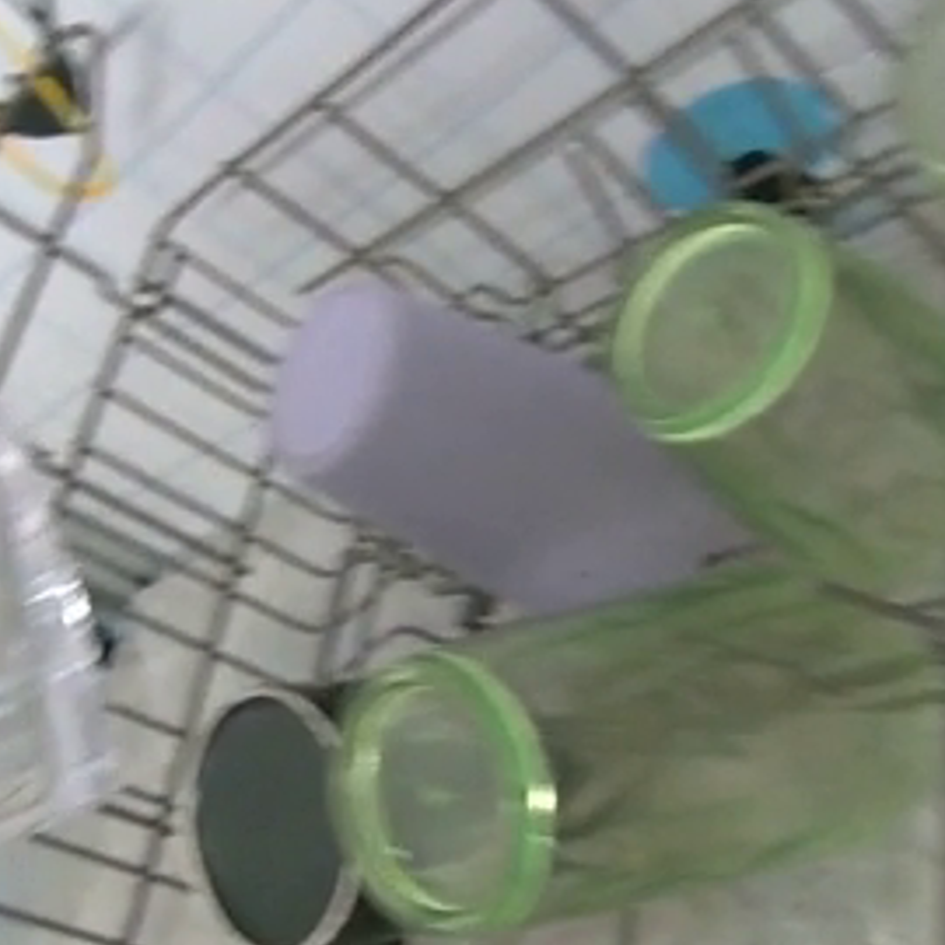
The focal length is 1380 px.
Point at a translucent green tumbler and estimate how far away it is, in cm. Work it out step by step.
Pixel: (729, 726)
Endpoints: (605, 611), (676, 886)
Span in the image = sqrt((676 - 605)^2 + (886 - 611)^2) = 284 px
Physical span: about 6.3 cm
Depth = focal length * physical span / span in the image = 1380 * 6.3 / 284 = 30.6 cm
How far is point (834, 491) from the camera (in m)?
0.344
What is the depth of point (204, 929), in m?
0.643
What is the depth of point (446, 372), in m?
0.374
